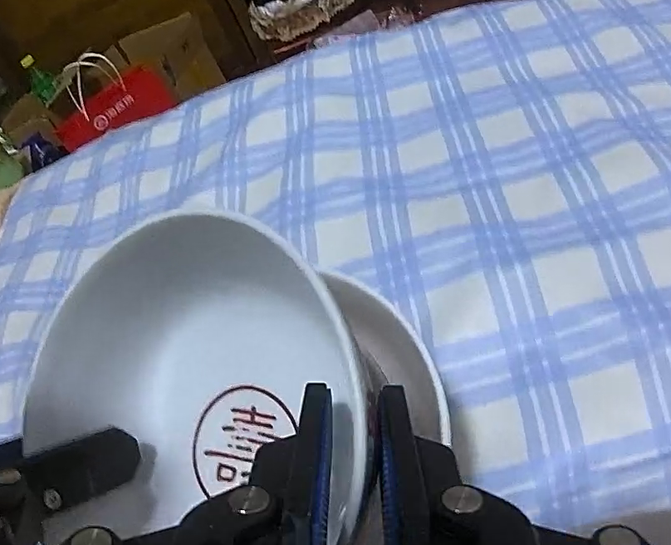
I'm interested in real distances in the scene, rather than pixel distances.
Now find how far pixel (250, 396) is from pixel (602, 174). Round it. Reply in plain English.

Approximately 20 centimeters.

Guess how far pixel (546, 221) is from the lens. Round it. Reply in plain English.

Roughly 22 centimeters from the viewpoint.

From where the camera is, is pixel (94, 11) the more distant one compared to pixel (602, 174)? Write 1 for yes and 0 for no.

1

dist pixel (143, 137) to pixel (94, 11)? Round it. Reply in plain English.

Around 109 centimeters, point to point.

